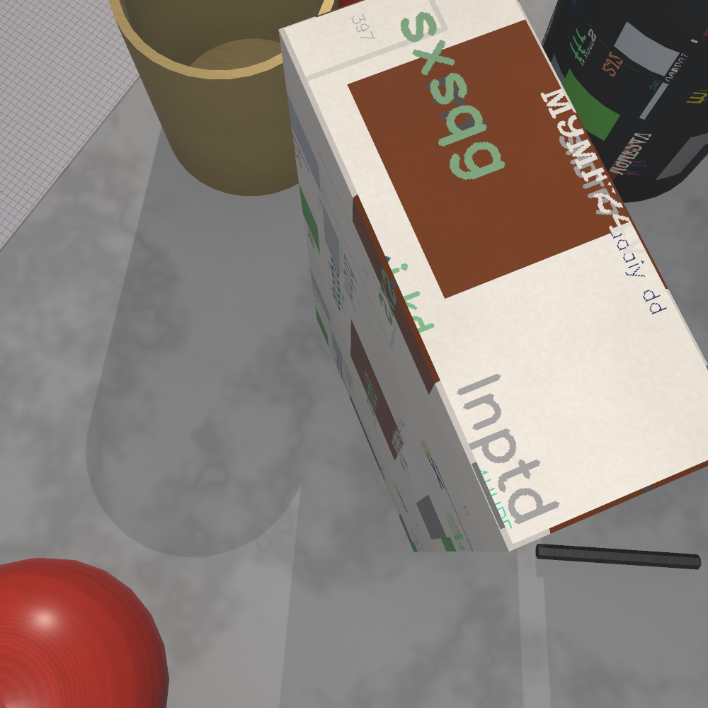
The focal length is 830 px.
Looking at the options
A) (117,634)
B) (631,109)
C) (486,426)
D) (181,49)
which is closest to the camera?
(486,426)

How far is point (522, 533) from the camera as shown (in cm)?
11.8

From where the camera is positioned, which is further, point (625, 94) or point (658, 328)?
point (625, 94)

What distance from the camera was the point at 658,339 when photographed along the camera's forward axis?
125 millimetres

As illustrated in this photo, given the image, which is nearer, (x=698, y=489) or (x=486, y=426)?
(x=486, y=426)

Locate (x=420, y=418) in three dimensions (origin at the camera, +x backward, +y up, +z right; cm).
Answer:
(-15.2, -1.2, 1.2)

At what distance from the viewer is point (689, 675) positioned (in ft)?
0.922

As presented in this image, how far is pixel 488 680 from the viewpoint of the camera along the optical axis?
28.0cm

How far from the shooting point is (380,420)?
0.225 meters

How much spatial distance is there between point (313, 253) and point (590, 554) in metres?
0.146

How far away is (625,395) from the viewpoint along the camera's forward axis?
4.84 inches

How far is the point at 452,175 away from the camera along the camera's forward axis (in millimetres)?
131

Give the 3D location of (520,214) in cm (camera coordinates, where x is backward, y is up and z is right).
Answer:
(-12.9, 2.2, 2.6)

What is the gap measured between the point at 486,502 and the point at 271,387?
0.189 m

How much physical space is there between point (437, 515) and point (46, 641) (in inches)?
4.45

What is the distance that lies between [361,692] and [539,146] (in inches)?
8.24

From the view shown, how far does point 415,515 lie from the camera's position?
23.3 centimetres
